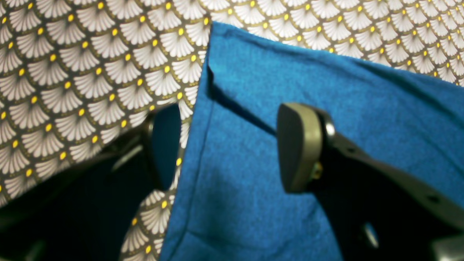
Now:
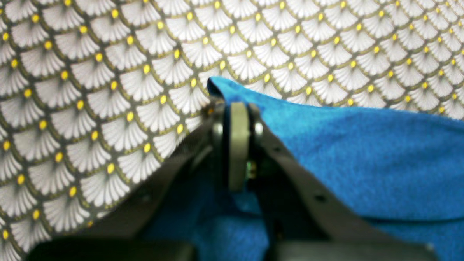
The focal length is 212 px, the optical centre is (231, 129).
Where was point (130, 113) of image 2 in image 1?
[167, 66]
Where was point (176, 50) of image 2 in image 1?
[205, 17]
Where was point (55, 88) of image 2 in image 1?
[107, 40]
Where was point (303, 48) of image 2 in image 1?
[311, 23]
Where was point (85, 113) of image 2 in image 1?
[131, 63]
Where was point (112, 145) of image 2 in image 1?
[152, 90]
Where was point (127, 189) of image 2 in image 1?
hidden
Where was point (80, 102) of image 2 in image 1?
[127, 53]
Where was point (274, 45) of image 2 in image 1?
[287, 19]
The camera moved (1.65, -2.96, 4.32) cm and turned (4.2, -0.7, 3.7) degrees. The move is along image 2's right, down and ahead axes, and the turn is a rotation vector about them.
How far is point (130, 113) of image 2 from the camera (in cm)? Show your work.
Same point in image 1: (167, 66)
Lens distortion: small
Without the rotation = (167, 66) rotated by (-4.2, 0.7, -3.7) degrees = (168, 87)
Shift in x = 168 − 130 = 38 px
Pixels from centre = 168 − 231 = -63 px
Depth = (focal length × move right − pixels from centre × move ahead) ÷ shift = (212 × 1.65 − (-63) × 4.32) ÷ 38 = (349.8 − (-272.16)) ÷ 38 = 621.96 ÷ 38 = 16.4 cm
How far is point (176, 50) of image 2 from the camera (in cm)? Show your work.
Same point in image 1: (205, 17)
Lens distortion: small
Without the rotation = (205, 17) rotated by (-4.2, 0.7, -3.7) degrees = (202, 38)
Shift in x = 202 − 176 = 26 px
Pixels from centre = 202 − 231 = -29 px
Depth = (focal length × move right − pixels from centre × move ahead) ÷ shift = (212 × 1.65 − (-29) × 4.32) ÷ 26 = (349.8 − (-125.28)) ÷ 26 = 475.08 ÷ 26 = 18.3 cm
